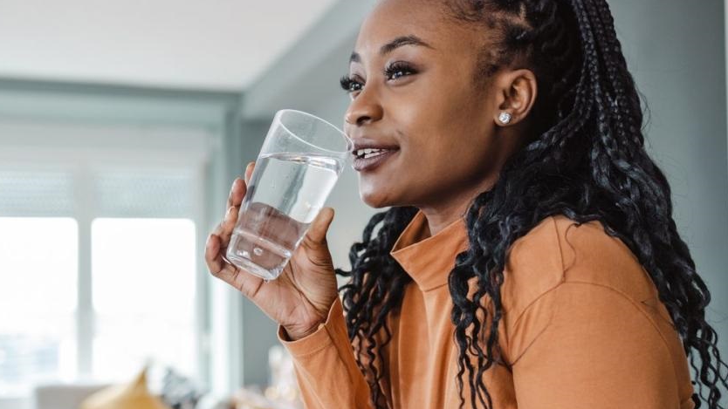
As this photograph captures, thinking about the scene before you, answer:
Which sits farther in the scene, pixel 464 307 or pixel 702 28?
pixel 702 28

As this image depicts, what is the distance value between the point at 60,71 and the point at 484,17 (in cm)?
447

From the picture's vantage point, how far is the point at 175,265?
636 cm

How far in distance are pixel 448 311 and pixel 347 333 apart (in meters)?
0.20

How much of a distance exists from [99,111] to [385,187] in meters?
5.10

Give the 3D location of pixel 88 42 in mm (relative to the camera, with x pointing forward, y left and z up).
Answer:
(4524, 1348, 796)

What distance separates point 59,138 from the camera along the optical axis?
19.8ft

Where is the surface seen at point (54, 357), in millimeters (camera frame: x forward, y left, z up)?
(5984, 2002, -990)

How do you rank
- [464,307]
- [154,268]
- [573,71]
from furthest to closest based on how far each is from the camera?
[154,268]
[573,71]
[464,307]

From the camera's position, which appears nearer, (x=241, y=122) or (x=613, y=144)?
(x=613, y=144)

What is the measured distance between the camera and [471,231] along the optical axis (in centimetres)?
98

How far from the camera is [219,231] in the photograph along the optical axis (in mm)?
1120

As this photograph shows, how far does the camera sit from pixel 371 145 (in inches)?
40.8

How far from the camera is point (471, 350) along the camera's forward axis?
0.92m

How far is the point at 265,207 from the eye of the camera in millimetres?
1082

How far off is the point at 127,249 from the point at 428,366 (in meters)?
5.40

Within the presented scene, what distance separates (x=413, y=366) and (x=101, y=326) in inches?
209

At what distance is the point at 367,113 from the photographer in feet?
3.36

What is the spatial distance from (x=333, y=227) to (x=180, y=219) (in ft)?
5.58

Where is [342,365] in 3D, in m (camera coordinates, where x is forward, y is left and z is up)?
(1.09, 0.03, -0.19)

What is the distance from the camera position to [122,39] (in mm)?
4504

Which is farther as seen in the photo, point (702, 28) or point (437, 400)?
point (702, 28)

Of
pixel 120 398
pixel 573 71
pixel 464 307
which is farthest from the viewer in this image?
pixel 120 398
